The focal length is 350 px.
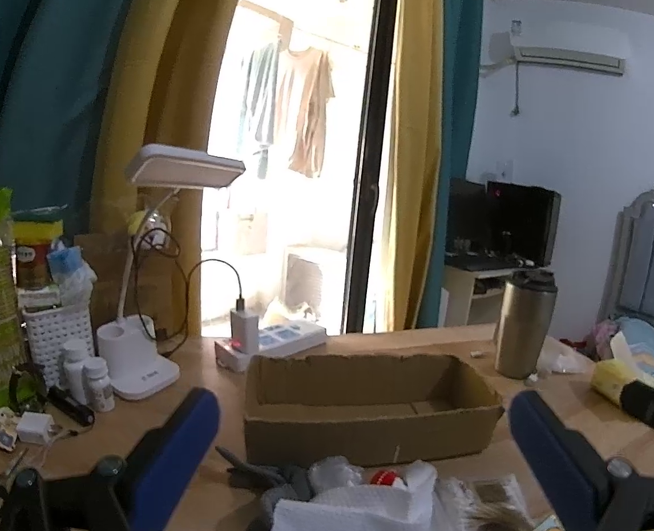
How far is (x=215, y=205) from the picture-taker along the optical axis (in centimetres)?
187.7

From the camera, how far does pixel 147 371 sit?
0.423 metres

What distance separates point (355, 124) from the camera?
55.76 inches

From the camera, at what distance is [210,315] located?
224.1 cm

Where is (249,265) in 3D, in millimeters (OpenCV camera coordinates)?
(-465, -4, 2074)

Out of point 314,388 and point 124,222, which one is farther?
point 124,222

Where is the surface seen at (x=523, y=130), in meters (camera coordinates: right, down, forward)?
(1.269, -0.930, 1.932)

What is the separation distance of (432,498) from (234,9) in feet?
2.733

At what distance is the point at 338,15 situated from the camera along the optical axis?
1.680m

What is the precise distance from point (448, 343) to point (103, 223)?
63.6cm

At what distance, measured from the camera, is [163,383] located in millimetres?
409

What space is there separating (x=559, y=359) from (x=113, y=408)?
67.6 cm

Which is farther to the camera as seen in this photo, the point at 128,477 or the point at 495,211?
the point at 495,211

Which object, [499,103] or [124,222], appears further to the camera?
[499,103]

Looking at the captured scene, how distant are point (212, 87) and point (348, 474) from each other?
2.166 ft

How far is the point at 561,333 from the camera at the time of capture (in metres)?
1.910

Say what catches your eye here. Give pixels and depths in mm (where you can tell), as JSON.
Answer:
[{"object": "grey cloth", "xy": [273, 482], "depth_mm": 253}, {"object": "power strip", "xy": [273, 343], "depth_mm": 530}, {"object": "open cardboard box", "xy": [370, 411]}, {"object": "desk lamp", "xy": [147, 325], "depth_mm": 439}]

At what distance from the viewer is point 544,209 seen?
1.679 m
